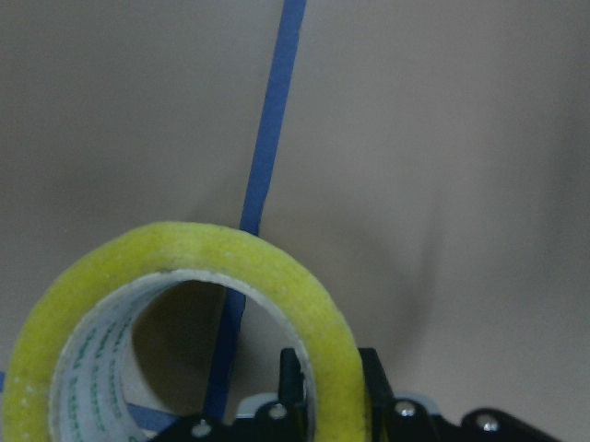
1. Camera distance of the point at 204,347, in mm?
205 mm
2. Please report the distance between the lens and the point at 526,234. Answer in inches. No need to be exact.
8 in
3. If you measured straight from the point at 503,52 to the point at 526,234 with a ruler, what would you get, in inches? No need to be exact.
3 in
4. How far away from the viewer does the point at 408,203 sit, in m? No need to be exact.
0.20 m
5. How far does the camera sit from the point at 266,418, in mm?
110 mm
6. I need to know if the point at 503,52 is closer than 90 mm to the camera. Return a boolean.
False
